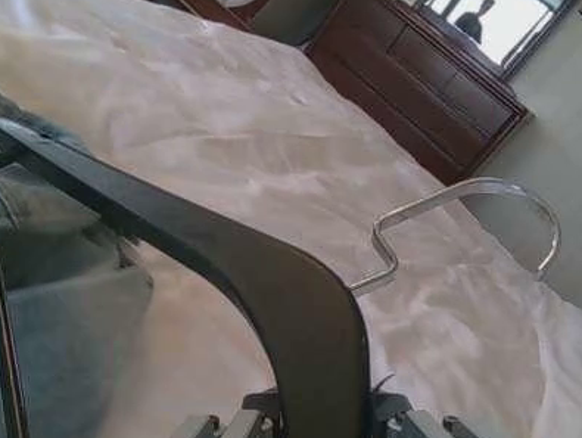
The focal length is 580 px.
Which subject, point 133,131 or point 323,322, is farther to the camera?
point 133,131

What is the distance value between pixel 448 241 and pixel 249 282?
1.132 m

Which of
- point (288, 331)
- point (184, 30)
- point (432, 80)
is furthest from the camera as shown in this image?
point (432, 80)

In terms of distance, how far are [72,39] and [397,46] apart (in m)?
2.501

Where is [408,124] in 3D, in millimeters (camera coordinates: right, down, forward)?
(625, -496, 3110)

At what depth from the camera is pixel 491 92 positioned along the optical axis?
9.592ft

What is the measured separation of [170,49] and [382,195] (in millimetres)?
502

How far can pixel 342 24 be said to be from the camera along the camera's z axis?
10.481ft

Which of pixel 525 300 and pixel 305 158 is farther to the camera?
pixel 525 300

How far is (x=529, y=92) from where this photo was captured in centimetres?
326.9

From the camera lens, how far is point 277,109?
3.822ft

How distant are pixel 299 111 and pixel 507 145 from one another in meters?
2.426

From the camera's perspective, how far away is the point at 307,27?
11.477ft

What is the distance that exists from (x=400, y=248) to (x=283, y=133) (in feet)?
0.981

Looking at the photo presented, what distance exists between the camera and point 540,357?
3.342 ft

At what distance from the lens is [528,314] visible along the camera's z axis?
1.245m

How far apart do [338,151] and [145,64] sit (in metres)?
0.447

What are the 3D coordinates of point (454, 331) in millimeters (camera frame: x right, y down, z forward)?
(242, 166, 841)

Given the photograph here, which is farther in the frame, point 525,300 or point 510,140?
point 510,140

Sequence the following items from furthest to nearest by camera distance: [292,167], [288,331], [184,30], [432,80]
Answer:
1. [432,80]
2. [184,30]
3. [292,167]
4. [288,331]

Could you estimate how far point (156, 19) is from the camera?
1177 millimetres

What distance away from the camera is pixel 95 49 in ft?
2.769

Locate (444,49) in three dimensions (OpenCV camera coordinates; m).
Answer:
(0.776, -0.854, 2.995)
